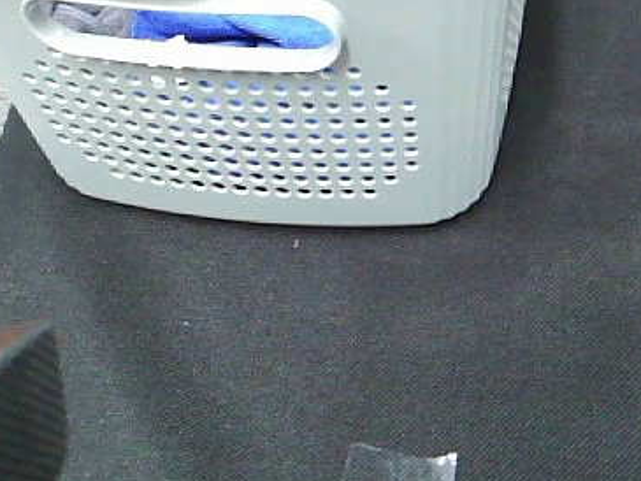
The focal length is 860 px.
What's the distance from my viewpoint to the point at (580, 23)? (Unit: millimetres) Digits only.
496

camera to the grey perforated basket at (280, 104) distance pls
(Unit: millimetres) Digits only.
353

Give me the range from the camera to the point at (146, 151). (Unit: millimetres) Digits only.
402

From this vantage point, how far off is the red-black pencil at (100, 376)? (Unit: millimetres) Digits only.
not in view

